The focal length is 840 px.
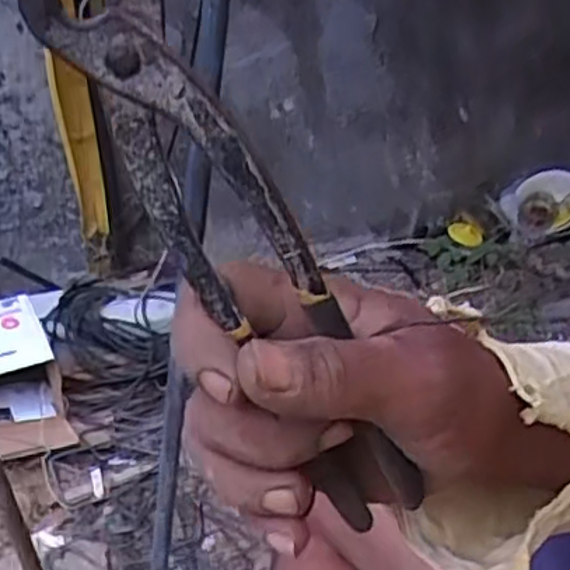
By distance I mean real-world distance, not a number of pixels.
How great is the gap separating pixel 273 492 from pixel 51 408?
3.599 ft

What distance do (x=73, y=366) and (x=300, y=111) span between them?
784 millimetres

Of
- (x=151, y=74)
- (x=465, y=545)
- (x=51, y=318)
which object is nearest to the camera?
(x=151, y=74)

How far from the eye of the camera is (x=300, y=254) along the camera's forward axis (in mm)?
246

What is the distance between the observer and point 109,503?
118.2 cm

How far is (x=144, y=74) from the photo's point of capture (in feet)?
0.700

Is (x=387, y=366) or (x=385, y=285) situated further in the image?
(x=385, y=285)

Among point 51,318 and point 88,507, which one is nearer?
point 88,507

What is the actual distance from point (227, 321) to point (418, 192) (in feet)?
5.802

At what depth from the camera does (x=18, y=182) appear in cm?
154.0

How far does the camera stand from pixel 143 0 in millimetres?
208

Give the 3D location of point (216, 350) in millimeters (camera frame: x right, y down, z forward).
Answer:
(-21, 20, 254)

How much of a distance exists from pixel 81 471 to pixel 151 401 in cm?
18.2

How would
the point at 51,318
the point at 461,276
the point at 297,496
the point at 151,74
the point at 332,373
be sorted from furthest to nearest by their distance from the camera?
the point at 461,276, the point at 51,318, the point at 297,496, the point at 332,373, the point at 151,74

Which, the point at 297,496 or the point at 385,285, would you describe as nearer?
the point at 297,496

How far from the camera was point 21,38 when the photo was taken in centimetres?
146.2

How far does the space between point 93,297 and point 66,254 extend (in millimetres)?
126

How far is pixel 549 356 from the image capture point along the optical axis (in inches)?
12.95

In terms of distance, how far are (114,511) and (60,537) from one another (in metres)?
0.100

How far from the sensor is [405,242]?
6.269 feet

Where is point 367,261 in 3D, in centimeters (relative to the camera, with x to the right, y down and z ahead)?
(17.9, -5.0, 185.7)

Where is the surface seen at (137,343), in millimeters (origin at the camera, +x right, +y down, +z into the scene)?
(-256, 102, 1446)

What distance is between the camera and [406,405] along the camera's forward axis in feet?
0.835
